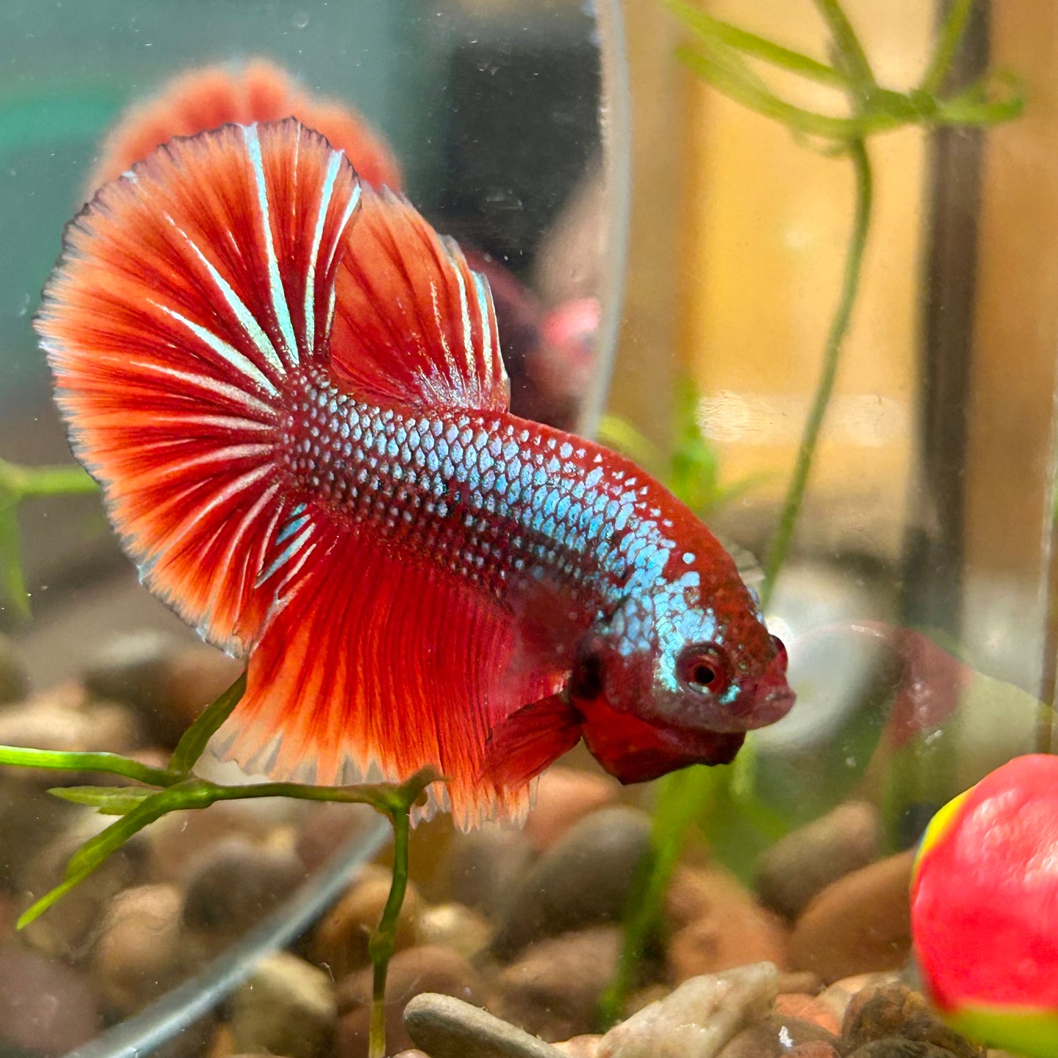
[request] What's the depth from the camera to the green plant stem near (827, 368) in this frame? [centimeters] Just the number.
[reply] 9.7
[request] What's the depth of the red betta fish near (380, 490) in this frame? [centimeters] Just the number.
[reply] 7.4
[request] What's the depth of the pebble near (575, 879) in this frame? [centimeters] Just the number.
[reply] 9.5
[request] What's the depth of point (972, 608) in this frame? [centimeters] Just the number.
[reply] 10.3
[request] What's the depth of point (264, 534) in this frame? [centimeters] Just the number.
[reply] 7.8
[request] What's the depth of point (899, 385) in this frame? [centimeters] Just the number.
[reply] 9.9
